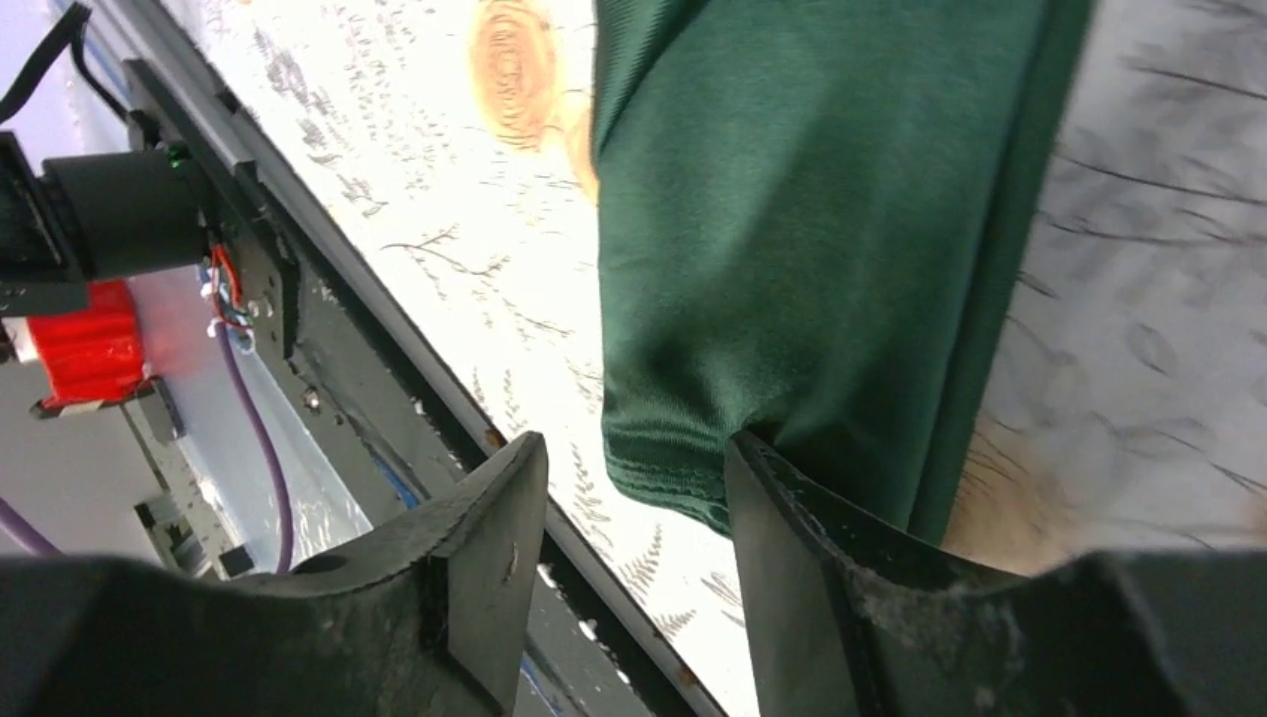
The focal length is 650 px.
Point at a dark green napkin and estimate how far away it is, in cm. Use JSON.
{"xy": [825, 130], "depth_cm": 11.3}
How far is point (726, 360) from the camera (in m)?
0.142
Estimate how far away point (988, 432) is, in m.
0.114
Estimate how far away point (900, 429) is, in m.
0.119
